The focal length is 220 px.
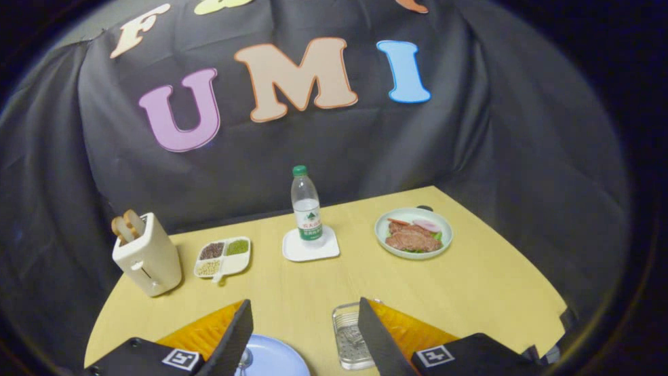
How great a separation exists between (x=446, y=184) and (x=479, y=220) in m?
0.29

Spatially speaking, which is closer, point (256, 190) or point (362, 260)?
point (362, 260)

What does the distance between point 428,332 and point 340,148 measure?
68.4cm

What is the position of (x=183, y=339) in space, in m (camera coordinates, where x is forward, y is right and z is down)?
(0.063, -0.071, 0.081)

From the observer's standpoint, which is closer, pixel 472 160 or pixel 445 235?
pixel 445 235

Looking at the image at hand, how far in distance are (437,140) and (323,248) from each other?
59.3 centimetres

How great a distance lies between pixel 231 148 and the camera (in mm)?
653

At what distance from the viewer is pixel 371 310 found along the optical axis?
11.7cm

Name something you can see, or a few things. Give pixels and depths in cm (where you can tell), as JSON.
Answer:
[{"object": "clear water bottle", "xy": [307, 208]}, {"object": "light wooden tabletop", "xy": [480, 290], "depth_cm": 33.6}, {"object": "white square coaster", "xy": [306, 254], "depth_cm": 50.5}, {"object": "wire cutlery holder", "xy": [348, 336]}, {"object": "cream toaster", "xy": [148, 259], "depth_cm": 33.8}, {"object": "white divided tray", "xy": [224, 257], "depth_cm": 48.7}]

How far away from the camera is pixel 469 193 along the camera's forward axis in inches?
33.13

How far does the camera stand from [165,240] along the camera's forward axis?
18.28 inches

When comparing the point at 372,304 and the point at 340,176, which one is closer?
the point at 372,304

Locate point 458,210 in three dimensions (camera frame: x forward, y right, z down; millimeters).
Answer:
(635, 405, 69)

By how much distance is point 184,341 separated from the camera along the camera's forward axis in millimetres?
61

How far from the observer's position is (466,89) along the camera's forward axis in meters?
0.65

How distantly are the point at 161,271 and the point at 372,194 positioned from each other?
726 millimetres

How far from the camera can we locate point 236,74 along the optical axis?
0.56 m

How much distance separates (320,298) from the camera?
0.38 m
